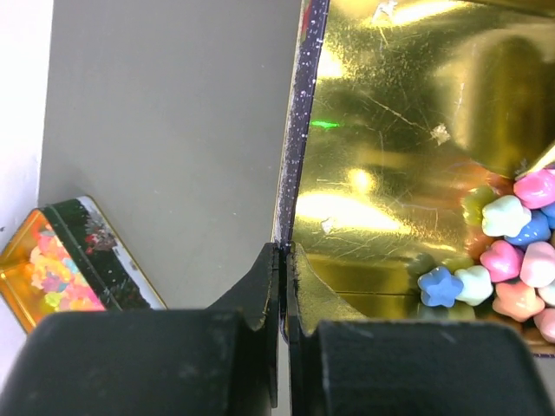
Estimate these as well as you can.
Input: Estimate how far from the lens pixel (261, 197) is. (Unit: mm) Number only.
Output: 283
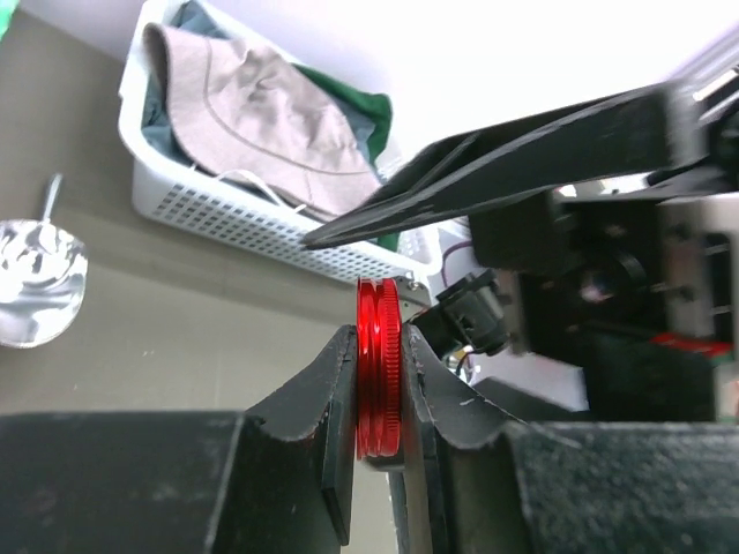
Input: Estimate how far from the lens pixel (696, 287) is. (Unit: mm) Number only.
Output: 142
